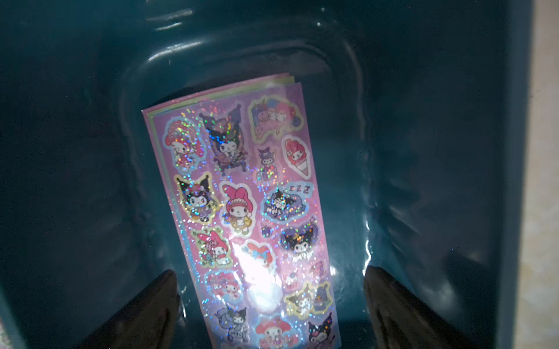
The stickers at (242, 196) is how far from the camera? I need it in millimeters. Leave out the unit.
122
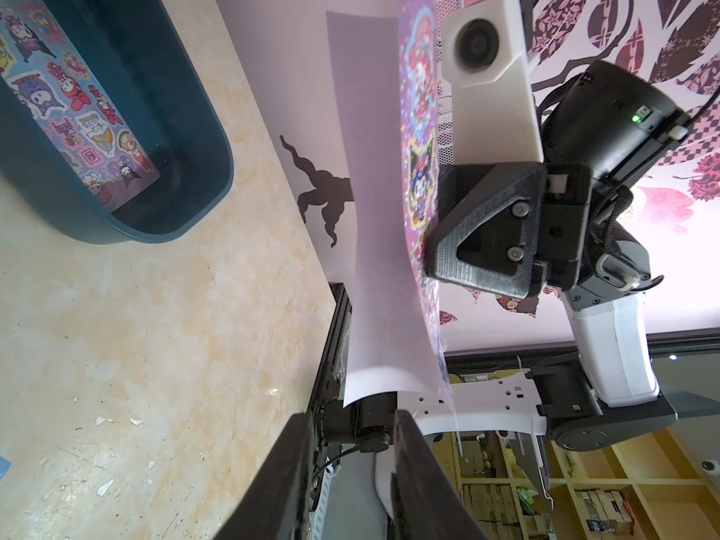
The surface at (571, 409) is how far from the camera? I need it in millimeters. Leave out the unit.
389
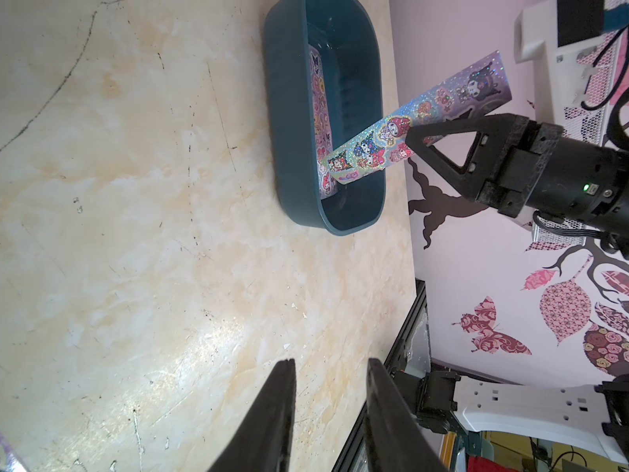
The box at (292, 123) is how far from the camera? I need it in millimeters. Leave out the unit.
248
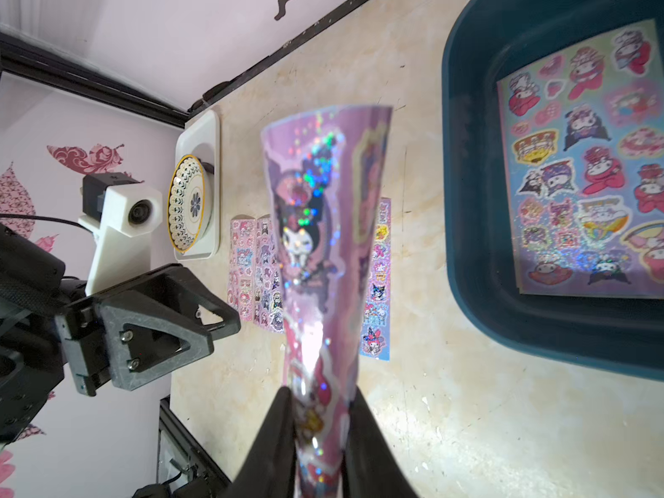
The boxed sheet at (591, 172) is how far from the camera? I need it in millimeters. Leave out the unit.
210
